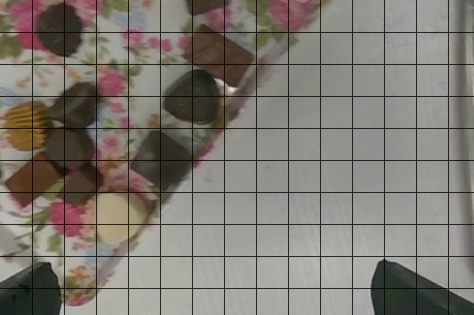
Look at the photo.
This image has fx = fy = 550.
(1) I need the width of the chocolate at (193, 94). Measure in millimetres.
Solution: 31
